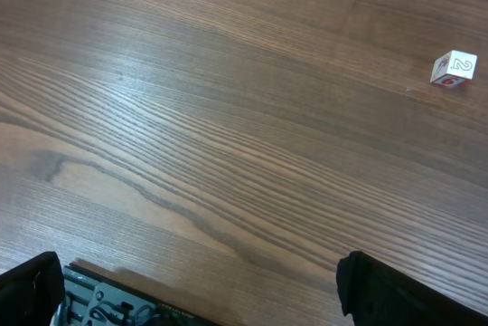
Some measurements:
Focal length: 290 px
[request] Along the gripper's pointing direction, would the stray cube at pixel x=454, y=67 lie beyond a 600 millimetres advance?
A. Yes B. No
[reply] B.
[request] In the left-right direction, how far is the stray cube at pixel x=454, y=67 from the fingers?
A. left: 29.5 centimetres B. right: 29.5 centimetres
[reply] B.
